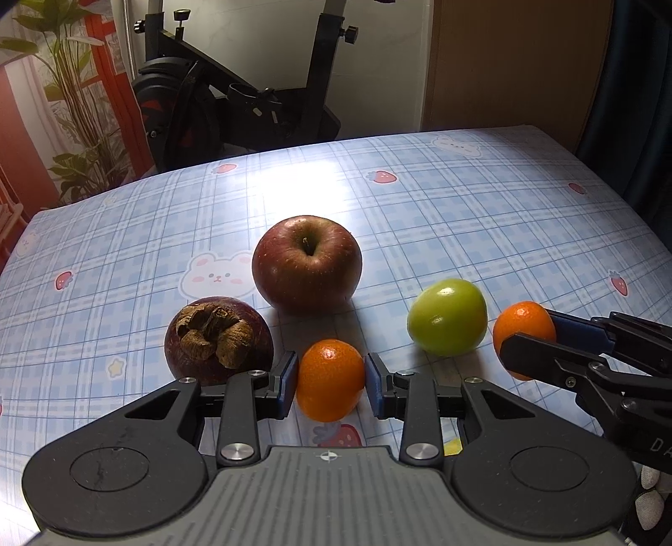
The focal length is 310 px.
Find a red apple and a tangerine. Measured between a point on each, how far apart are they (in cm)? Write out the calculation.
Red apple: pixel (306, 262), depth ≈ 16.8 cm
Tangerine: pixel (330, 385), depth ≈ 13.0 cm
Gap across the image ≈ 5.7 cm
Depth gap = 16.8 - 13.0 = 3.8 cm
Distance = √(gap across the image² + depth gap²) = √(5.7² + 3.8²) = 6.9 cm
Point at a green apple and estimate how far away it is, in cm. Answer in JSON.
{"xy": [446, 321], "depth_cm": 16.2}
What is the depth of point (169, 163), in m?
1.022
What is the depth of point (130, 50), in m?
0.724
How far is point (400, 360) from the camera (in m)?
0.187
